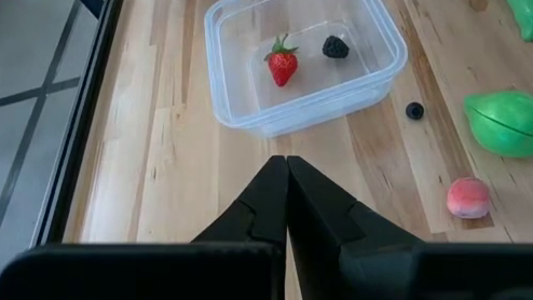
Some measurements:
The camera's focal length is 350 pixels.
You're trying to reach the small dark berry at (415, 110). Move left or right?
Right
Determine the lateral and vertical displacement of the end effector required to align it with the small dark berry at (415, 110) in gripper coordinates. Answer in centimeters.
12.7 cm right; 4.7 cm down
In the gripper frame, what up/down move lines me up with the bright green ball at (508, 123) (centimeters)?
3.4 cm down
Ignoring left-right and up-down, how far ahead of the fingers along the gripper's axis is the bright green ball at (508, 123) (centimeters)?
12.9 cm
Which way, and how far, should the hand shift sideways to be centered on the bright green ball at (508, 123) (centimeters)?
16.3 cm right
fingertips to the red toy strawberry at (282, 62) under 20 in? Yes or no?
Yes
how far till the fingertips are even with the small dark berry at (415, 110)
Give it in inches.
7.6 in
